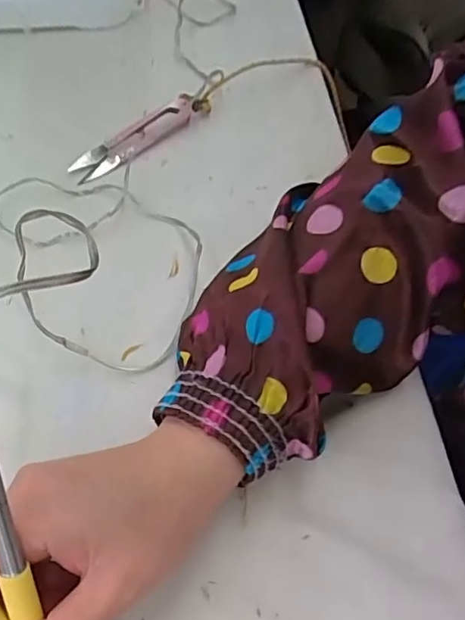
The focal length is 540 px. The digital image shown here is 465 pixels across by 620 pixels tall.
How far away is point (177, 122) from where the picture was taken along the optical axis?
17.17 inches

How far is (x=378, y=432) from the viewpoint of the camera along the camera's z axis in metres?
0.277

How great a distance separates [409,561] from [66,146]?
548 millimetres

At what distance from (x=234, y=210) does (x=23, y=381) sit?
190mm

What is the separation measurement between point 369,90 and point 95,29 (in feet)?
1.532

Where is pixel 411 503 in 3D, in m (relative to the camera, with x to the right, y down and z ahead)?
(0.082, 0.092, 0.258)

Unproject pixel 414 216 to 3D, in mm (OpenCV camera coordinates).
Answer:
(78, -38, 268)

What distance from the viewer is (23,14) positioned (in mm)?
527

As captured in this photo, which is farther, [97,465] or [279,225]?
[279,225]

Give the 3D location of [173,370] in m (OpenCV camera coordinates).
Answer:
(-0.034, 0.035, 0.301)

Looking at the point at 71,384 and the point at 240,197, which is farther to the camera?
the point at 240,197

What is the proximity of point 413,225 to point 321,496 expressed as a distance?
130mm

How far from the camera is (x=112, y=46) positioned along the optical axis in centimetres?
54.8

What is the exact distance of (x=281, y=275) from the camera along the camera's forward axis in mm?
257

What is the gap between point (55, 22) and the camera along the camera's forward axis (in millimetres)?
530

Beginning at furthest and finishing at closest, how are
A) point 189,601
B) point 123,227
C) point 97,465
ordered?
point 123,227 → point 189,601 → point 97,465

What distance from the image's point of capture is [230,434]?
224mm

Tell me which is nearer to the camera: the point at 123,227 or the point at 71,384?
the point at 71,384

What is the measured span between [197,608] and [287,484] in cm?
7.3

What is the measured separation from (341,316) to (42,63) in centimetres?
44.9

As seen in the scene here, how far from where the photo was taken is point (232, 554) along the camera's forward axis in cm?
23.9

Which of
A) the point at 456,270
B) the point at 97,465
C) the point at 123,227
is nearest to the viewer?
the point at 97,465

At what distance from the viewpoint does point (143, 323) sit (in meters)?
0.324
